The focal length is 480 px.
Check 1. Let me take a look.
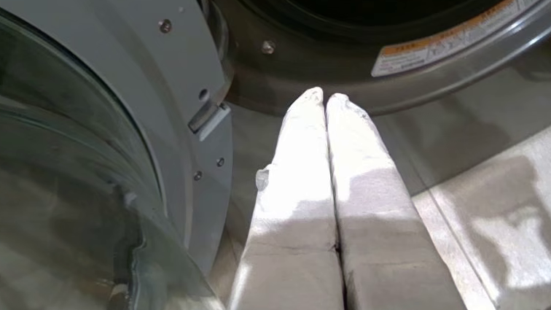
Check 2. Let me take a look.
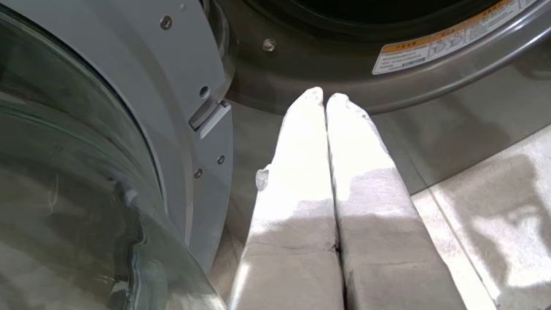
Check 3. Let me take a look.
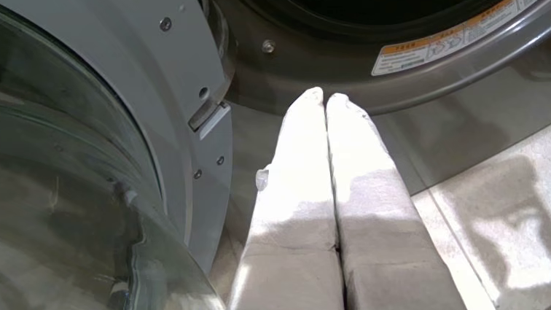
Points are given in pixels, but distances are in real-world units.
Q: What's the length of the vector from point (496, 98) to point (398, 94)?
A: 0.171 m
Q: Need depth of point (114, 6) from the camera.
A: 0.226 m
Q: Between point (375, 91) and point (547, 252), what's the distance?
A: 0.408 m
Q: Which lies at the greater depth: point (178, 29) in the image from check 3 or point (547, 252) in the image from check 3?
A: point (547, 252) in the image from check 3
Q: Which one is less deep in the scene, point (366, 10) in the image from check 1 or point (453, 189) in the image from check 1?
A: point (366, 10) in the image from check 1
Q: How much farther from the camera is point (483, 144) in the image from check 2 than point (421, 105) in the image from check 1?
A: 0.179 m
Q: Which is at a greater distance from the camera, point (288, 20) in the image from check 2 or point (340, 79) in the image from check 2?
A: point (340, 79) in the image from check 2
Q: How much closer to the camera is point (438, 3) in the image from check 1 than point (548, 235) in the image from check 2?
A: 0.218 m
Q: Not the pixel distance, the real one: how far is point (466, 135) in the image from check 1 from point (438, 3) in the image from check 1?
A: 0.239 m
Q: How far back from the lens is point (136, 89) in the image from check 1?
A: 0.257 m
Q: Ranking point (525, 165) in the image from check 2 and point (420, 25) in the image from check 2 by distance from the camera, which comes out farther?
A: point (525, 165) in the image from check 2
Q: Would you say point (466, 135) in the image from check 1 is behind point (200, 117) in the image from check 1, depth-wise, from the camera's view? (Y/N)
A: Y
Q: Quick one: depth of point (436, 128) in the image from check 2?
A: 0.609 m
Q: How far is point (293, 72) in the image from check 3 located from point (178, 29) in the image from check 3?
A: 0.208 m
